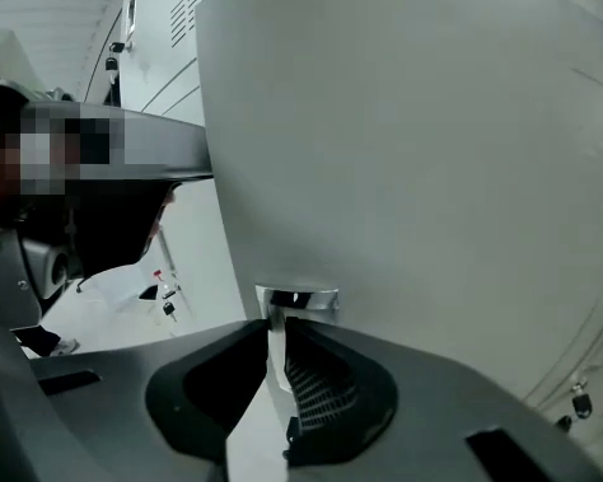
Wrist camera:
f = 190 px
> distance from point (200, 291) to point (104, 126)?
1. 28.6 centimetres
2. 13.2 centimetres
1. 28.6 centimetres
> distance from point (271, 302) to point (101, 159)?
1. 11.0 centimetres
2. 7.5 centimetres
1. 11.0 centimetres
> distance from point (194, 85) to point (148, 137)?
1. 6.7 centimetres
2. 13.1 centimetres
2. 13.1 centimetres
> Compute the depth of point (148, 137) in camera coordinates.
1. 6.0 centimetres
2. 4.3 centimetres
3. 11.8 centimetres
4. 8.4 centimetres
1. 6.0 centimetres
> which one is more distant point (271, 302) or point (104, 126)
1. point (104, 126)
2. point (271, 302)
2. point (271, 302)
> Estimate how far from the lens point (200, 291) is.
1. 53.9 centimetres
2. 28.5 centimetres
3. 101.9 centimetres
2. 28.5 centimetres
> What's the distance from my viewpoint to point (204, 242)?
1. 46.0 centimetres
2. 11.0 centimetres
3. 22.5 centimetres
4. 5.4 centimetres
3. 22.5 centimetres
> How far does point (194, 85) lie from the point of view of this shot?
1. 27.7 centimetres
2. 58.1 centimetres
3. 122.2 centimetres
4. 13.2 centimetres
4. 13.2 centimetres
